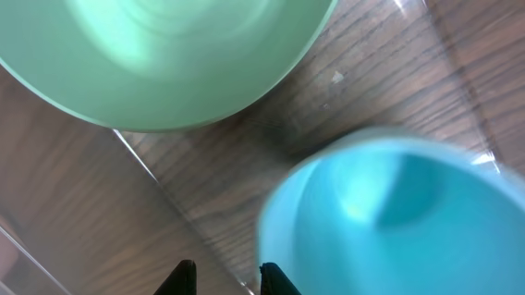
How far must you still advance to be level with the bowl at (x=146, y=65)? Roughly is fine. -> Roughly 0.07 metres ahead of the tips.
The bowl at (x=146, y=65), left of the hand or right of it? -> That's left.
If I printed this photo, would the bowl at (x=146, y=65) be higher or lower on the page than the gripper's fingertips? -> The bowl at (x=146, y=65) is higher in the photo.
